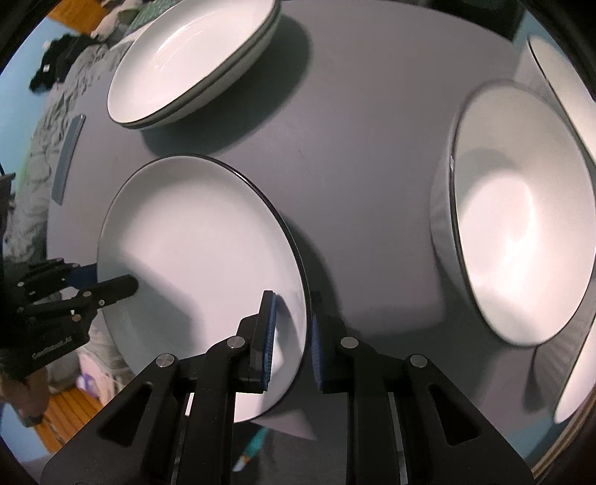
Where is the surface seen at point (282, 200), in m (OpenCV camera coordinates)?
(-0.004, -0.023, 0.127)

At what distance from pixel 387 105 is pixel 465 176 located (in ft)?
0.203

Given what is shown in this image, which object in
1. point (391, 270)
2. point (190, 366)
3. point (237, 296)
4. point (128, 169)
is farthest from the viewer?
point (128, 169)

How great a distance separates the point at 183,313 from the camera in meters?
0.144

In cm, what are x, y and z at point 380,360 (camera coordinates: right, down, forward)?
(3.3, 4.3, 7.2)

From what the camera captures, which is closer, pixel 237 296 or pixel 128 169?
pixel 237 296

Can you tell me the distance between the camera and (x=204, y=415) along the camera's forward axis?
0.044m

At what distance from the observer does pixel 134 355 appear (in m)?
0.134

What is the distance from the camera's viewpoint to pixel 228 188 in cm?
11.6

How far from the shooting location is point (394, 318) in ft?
0.362

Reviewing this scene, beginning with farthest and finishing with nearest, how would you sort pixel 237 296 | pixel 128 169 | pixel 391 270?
pixel 128 169 > pixel 237 296 > pixel 391 270

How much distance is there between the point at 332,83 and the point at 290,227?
0.314 feet

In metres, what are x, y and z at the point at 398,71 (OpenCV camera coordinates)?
(0.071, -0.111, 0.107)

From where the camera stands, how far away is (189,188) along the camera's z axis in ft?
0.412

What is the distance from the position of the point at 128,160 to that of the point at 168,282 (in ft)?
0.411

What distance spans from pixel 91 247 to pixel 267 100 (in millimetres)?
231

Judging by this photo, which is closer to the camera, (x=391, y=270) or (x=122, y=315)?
(x=391, y=270)

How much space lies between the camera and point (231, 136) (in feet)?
0.446

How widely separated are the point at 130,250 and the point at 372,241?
0.539ft

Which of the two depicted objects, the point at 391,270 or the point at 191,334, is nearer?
the point at 391,270

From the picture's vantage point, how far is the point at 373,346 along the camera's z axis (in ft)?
0.370

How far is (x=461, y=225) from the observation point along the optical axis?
9.9cm
